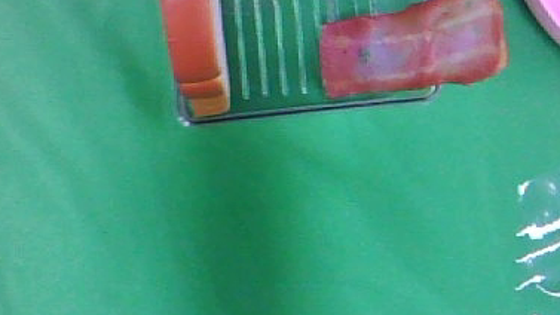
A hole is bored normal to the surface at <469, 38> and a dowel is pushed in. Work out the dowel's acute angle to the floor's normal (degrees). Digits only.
61

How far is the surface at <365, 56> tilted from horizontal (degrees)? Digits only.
27

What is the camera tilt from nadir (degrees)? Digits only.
9

